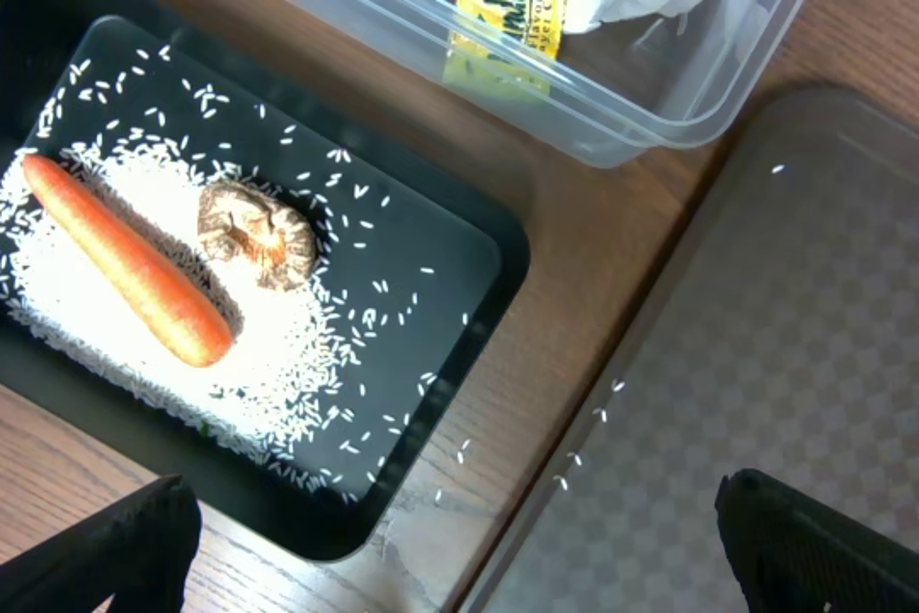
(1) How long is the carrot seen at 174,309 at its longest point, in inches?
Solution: Roughly 5.4 inches
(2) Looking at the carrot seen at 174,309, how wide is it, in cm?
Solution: Roughly 2.4 centimeters
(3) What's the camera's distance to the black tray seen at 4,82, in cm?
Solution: Roughly 26.9 centimeters
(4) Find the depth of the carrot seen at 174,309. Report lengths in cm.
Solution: Roughly 26.1 centimeters
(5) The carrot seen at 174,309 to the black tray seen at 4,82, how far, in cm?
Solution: Roughly 14.2 centimeters
